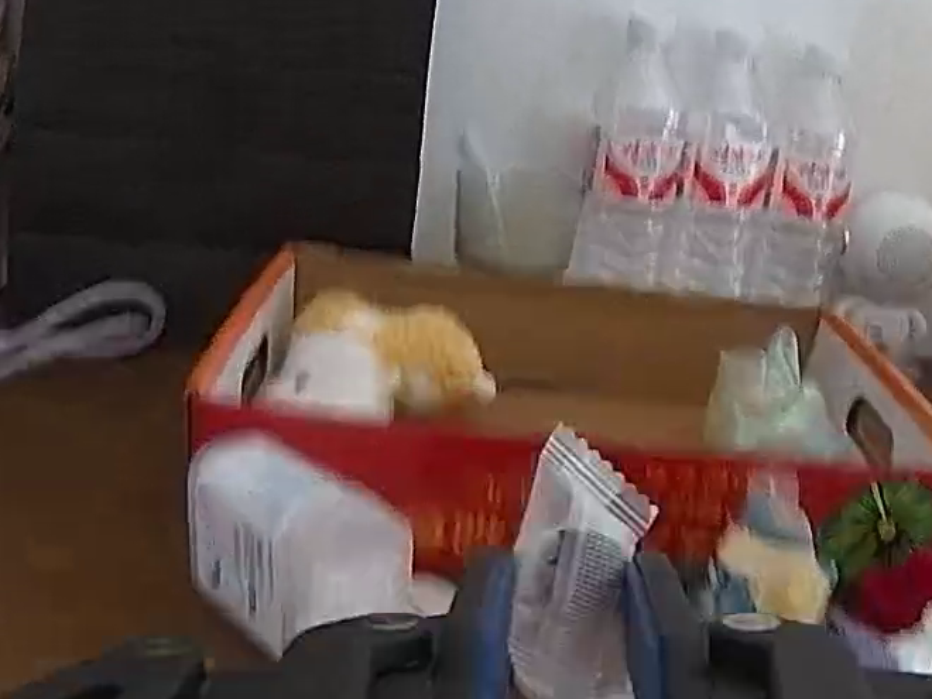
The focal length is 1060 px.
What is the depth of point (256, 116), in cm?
58.9
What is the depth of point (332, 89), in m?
0.589
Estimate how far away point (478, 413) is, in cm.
56.9
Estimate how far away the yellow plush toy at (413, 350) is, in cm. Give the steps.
Actual size ≈ 10.3 cm
Endpoints: (326, 292), (486, 400)
Size in pixels = √((486 - 326)² + (400 - 292)²) = 193 px
Distance from the camera = focal length × actual size / size in pixels = 1060 × 10.3 / 193 = 56.6 cm
